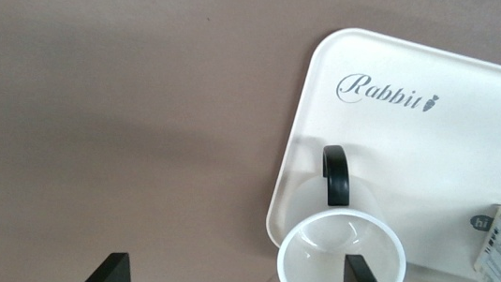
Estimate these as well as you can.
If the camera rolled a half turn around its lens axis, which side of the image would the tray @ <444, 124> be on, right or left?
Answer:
left
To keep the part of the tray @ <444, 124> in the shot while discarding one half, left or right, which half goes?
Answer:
left
